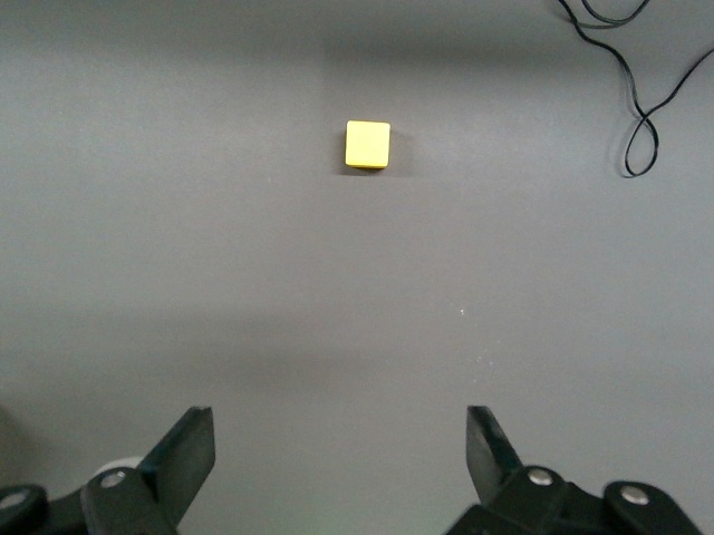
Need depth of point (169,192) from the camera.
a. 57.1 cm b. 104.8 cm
a
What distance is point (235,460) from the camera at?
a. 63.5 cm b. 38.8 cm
a
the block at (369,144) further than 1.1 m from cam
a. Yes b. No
b
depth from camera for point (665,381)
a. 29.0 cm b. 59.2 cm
b
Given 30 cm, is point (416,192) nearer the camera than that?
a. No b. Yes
a
